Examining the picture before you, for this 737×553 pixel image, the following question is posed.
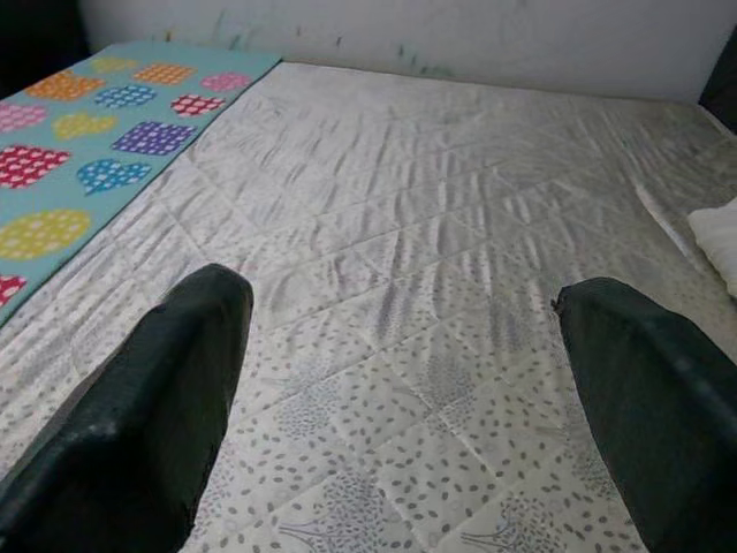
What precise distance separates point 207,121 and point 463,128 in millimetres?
574

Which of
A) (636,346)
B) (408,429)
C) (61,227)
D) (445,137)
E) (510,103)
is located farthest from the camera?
(510,103)

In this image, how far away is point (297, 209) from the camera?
78.5 cm

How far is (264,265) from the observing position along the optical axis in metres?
0.672

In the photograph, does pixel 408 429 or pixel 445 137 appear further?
pixel 445 137

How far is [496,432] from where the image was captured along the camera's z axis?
0.490 m

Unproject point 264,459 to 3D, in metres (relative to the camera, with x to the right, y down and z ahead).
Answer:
(-0.100, 0.180, 0.455)

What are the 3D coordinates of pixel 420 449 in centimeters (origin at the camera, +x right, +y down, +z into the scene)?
(5.2, 17.7, 47.1)

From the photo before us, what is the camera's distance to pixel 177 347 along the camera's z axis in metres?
0.068

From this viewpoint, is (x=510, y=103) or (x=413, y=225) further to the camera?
(x=510, y=103)

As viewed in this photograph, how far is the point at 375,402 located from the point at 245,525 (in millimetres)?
172

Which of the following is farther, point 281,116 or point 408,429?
point 281,116

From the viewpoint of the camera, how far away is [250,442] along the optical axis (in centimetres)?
46.6

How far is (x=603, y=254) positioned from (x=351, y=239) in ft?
1.322

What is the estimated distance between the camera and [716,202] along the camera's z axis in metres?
0.904

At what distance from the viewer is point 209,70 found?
1254 millimetres

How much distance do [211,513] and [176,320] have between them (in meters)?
0.412

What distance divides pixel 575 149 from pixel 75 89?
1156 millimetres

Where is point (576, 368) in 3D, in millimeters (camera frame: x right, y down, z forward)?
(44, 20, 99)

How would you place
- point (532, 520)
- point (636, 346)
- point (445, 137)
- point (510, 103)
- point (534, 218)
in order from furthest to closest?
point (510, 103) > point (445, 137) > point (534, 218) > point (532, 520) > point (636, 346)

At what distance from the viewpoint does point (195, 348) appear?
2.79 inches

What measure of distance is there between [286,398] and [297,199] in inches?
15.63

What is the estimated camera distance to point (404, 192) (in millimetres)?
845
